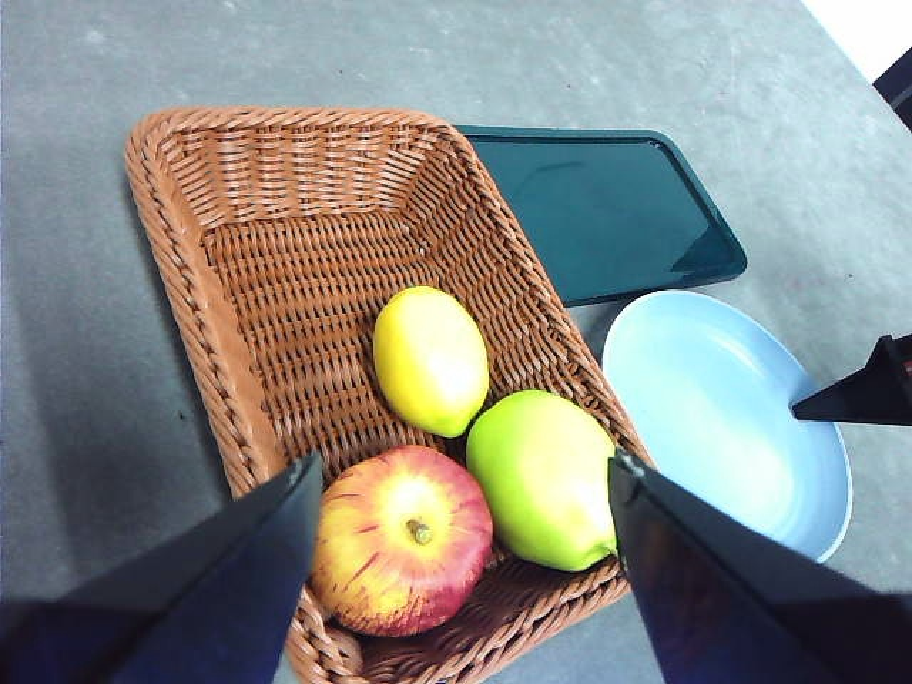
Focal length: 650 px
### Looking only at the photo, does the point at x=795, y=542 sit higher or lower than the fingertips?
Lower.

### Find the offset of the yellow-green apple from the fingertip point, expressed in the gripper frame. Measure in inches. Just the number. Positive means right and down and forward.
(1.3, 3.2, 5.0)

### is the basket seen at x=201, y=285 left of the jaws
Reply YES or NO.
YES.

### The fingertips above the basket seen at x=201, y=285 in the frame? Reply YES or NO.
NO.

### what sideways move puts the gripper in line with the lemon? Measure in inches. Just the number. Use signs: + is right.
-0.7

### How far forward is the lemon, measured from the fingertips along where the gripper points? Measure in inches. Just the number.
6.6

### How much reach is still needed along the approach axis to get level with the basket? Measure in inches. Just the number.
6.1

